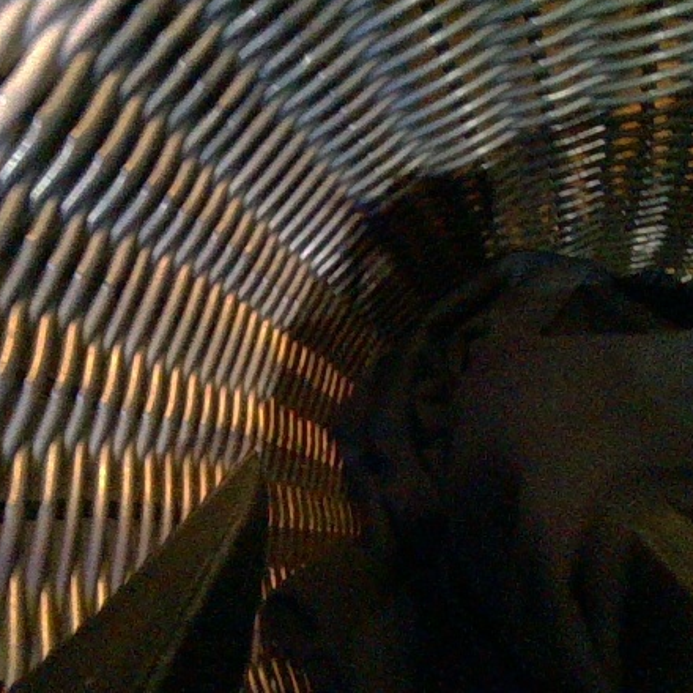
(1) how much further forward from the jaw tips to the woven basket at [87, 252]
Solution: 6.4 cm or so.
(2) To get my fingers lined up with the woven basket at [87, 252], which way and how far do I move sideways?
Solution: 7.3 cm left or so.
